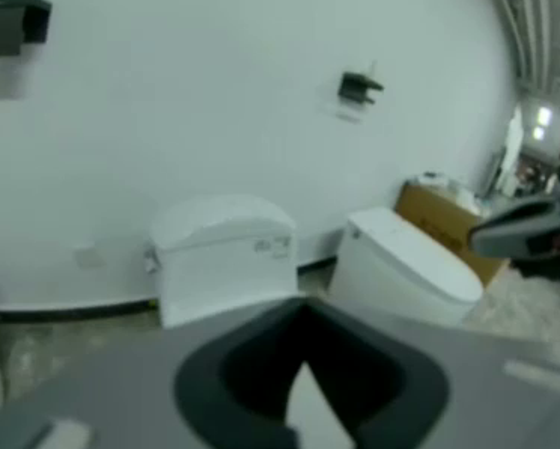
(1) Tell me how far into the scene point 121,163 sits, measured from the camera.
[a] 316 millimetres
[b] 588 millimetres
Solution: b
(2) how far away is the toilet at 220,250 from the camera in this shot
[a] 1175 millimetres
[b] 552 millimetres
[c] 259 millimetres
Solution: b
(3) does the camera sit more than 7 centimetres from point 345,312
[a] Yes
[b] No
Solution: a
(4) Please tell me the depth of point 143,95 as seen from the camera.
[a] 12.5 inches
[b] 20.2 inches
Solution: b
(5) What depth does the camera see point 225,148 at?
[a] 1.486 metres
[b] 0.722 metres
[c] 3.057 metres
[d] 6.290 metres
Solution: b
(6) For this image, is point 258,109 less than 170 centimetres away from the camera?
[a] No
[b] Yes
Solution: b
